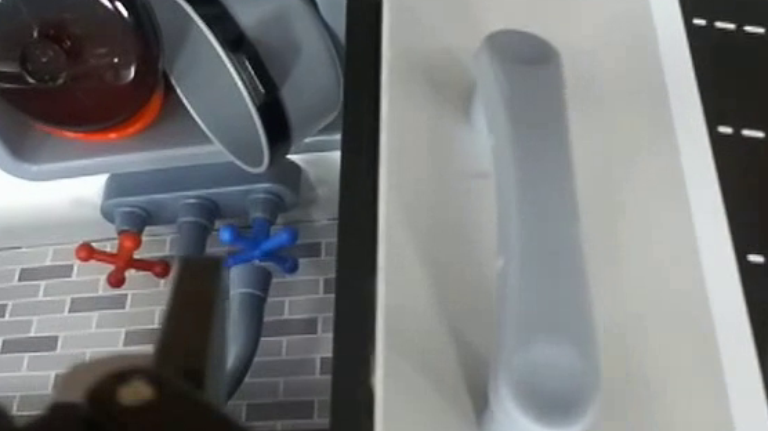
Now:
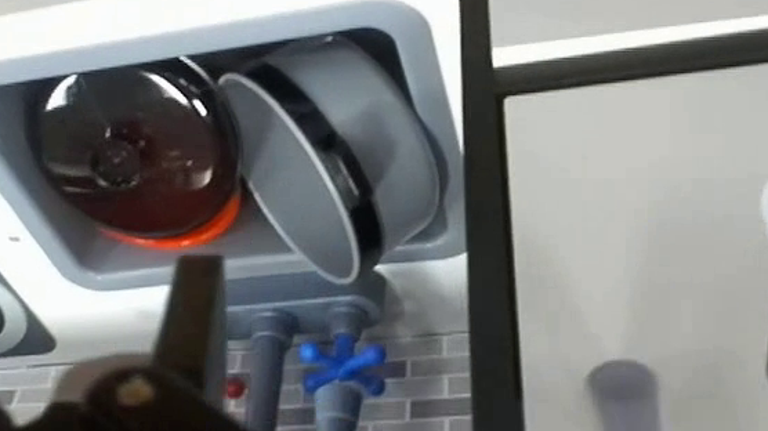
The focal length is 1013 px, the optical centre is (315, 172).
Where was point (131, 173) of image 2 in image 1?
[58, 71]
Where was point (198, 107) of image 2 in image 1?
[120, 8]
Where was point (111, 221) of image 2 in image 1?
[42, 116]
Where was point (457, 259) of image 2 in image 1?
hidden
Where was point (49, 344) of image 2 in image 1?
out of view
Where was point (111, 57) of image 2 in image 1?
out of view
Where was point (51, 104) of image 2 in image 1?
out of view
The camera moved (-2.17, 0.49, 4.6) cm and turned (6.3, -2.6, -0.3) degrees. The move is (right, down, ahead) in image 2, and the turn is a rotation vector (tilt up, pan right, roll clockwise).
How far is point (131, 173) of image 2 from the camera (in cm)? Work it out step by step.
In image 1: (58, 71)
Lens distortion: small
Without the rotation = (58, 71) rotated by (-6.3, 2.6, 0.3) degrees = (108, 182)
Shift in x = 108 - 131 = -23 px
Pixels from centre = 108 - 315 = -207 px
Depth = (focal length · move right - pixels from centre · move ahead) / shift = (1013 · (-2.17) - (-207) · 4.6) / (-23) = (-2198.21 - (-952.2)) / (-23) = -1246.01 / (-23) = 54.2 cm
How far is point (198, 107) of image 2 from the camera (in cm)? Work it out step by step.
In image 1: (120, 8)
Lens distortion: small
Without the rotation = (120, 8) rotated by (-6.3, 2.6, 0.3) degrees = (170, 121)
Shift in x = 170 - 198 = -28 px
Pixels from centre = 170 - 315 = -145 px
Depth = (focal length · move right - pixels from centre · move ahead) / shift = (1013 · (-2.17) - (-145) · 4.6) / (-28) = (-2198.21 - (-667)) / (-28) = -1531.21 / (-28) = 54.7 cm
